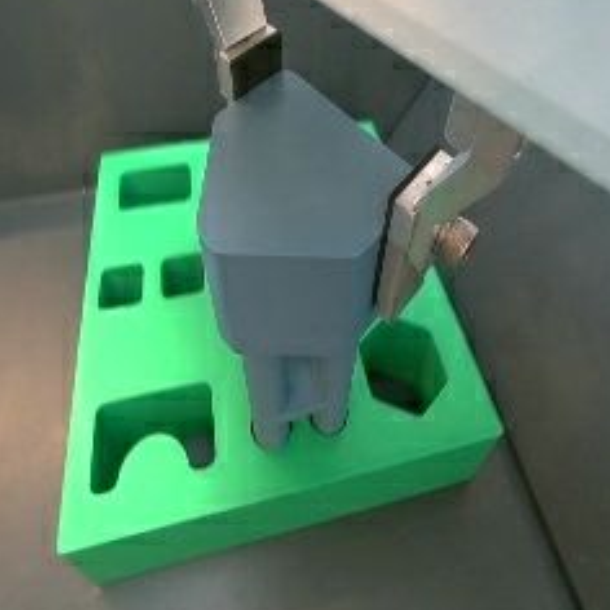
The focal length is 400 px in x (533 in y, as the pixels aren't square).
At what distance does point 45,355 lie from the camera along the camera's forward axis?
0.947 feet

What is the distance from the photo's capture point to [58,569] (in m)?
0.225

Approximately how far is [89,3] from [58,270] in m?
0.159

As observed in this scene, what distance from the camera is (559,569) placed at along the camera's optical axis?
0.781ft

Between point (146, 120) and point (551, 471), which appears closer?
point (551, 471)

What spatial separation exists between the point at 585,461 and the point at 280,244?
22.8cm

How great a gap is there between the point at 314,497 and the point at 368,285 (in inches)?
4.88

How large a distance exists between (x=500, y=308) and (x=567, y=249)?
0.052 metres

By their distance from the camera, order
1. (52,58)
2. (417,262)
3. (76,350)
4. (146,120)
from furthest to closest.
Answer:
1. (146,120)
2. (52,58)
3. (76,350)
4. (417,262)

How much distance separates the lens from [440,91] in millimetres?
382

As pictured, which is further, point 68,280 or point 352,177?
point 68,280

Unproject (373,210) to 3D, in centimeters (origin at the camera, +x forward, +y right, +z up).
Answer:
(11.7, 2.0, 2.1)

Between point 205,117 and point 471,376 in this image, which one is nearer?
point 471,376

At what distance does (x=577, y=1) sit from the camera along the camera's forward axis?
59mm

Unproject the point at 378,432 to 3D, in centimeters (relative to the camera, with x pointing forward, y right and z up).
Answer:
(21.9, 4.0, -5.2)

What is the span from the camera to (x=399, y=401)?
0.929 feet

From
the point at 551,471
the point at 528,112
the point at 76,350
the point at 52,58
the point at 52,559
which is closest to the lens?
the point at 528,112

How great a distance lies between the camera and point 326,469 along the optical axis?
20.9cm

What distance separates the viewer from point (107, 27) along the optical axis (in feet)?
1.043

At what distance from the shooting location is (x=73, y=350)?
0.957ft

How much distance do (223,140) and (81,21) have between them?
0.873ft

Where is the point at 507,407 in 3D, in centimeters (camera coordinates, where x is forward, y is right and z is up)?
(27.6, 13.9, -5.2)

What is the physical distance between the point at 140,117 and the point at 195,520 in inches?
10.91
